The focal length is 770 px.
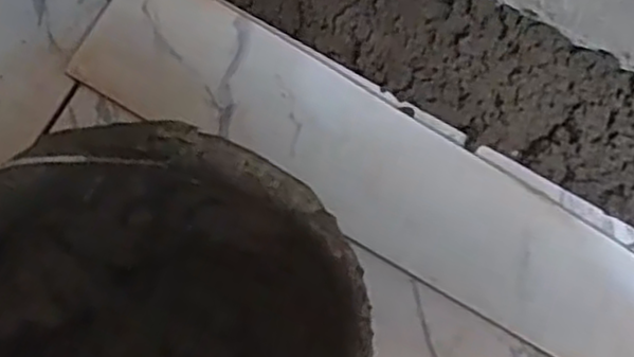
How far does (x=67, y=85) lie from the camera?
0.594m

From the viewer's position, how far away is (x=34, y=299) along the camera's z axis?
446mm

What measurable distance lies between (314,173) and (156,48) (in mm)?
157

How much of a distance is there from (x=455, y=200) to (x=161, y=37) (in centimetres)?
25.8

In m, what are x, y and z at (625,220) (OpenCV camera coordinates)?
(0.229, 0.031, 0.575)

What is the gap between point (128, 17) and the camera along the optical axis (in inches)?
23.28

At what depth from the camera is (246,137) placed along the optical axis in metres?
0.576

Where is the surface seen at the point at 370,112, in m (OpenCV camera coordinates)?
(0.041, -0.051, 0.581)

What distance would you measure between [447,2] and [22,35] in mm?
339

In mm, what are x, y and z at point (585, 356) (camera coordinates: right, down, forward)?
(192, 126, 558)

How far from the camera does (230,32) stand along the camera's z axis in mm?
588

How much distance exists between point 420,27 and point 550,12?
0.102 m

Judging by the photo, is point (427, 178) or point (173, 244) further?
point (427, 178)

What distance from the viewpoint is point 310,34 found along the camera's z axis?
60.7 cm

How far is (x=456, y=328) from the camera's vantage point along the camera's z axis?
56.6cm

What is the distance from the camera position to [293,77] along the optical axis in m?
0.585

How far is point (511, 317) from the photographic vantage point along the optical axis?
0.566 m

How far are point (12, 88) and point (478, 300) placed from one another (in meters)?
0.389

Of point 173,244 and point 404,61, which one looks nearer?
point 173,244

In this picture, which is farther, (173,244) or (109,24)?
(109,24)

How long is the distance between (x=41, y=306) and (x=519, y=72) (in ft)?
1.267
